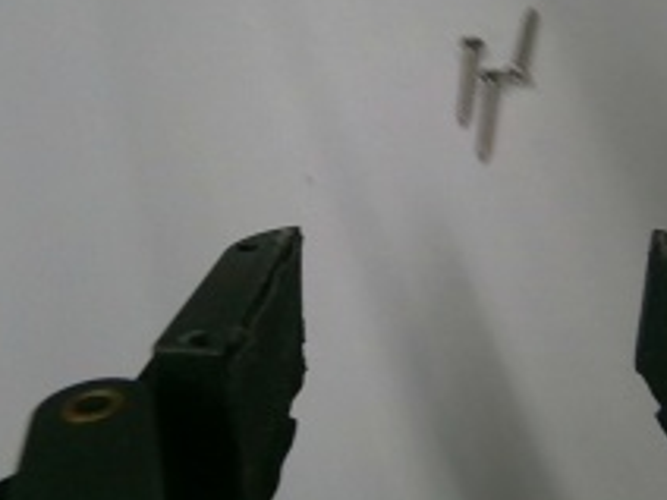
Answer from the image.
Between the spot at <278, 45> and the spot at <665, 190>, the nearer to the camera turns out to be the spot at <665, 190>.
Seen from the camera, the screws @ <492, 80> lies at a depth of 17.9 centimeters.
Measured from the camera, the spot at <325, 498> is 15.3 centimeters away.
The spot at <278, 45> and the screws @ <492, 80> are 6.2 centimeters apart.
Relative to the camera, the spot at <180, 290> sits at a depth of 17.6 centimeters.
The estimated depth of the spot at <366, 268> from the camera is 16.9 centimeters.
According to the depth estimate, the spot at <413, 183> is 17.3 centimeters from the camera.
